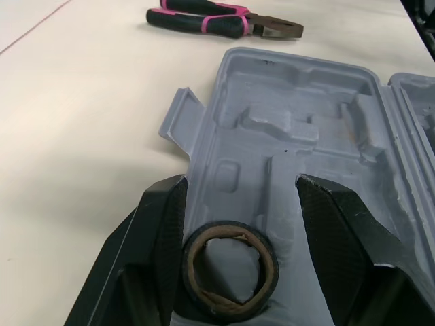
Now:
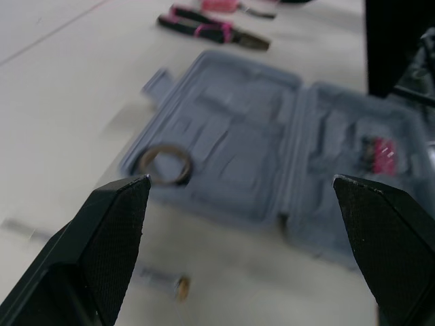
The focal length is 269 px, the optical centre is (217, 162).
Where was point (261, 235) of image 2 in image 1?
out of view
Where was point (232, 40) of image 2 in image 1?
[252, 31]
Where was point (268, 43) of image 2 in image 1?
[301, 27]
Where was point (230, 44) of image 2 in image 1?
[249, 38]
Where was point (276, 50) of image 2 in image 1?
[313, 37]
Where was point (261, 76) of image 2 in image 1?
[314, 76]
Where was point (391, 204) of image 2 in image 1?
on the gripper
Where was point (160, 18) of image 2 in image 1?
[150, 13]
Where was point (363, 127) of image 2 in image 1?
out of view
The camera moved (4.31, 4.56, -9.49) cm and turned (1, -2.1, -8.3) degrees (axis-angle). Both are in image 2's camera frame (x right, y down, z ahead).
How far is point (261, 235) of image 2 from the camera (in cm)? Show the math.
Same point in image 1: out of view, so can't triangulate
Depth: about 18.9 cm
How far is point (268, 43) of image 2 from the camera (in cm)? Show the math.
Same point in image 1: (301, 27)
Lens distortion: small
Without the rotation = (301, 27) rotated by (-1, 2.1, 8.3) degrees = (330, 45)
Disparity in x = 330 - 268 = 62 px
Pixels from centre = 330 - 217 = 113 px
Depth = (focal length * move right - pixels from centre * move ahead) / disparity = (269 * 4.31 - 113 * (-9.49)) / 62 = (1159.39 - (-1072.37)) / 62 = 2231.76 / 62 = 36.0 cm
